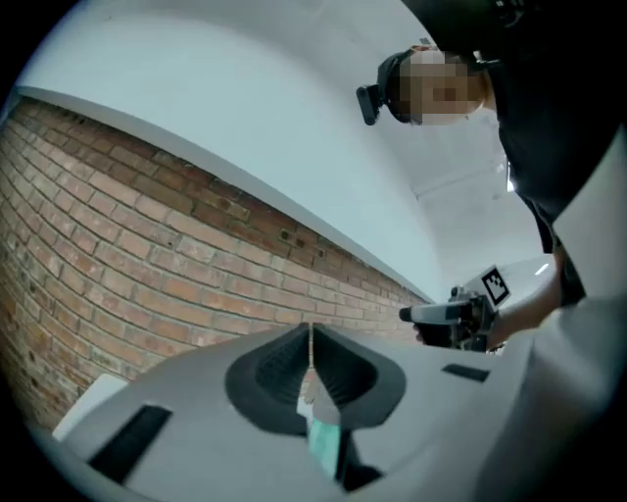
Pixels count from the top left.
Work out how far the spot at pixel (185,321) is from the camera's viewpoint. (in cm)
31.5
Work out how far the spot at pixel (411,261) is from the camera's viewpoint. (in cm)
108.6
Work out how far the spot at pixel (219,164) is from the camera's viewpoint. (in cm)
34.6
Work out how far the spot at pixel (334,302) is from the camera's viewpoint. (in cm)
66.8
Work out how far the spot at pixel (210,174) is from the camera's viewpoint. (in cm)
42.2
